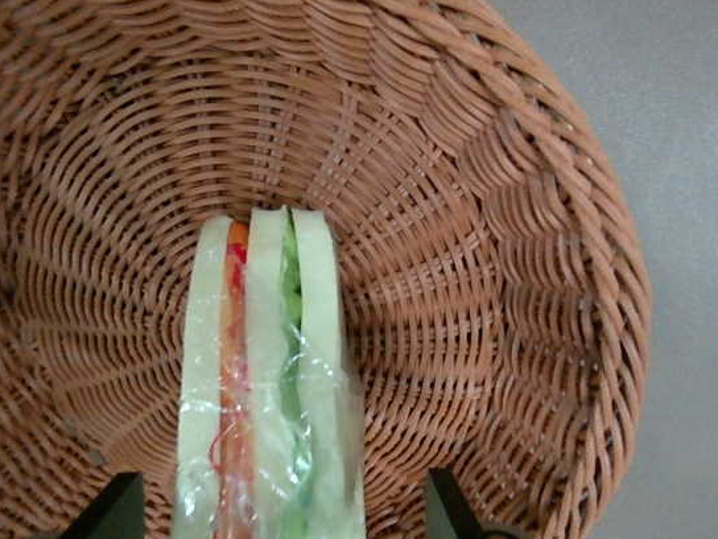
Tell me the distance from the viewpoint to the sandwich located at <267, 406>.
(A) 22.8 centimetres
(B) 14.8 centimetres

B

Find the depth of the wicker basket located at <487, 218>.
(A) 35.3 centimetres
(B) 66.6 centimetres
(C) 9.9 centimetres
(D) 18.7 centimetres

D

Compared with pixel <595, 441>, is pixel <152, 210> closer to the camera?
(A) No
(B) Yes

A

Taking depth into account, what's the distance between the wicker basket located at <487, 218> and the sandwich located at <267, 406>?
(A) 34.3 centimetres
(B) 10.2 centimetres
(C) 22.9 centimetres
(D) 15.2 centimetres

B

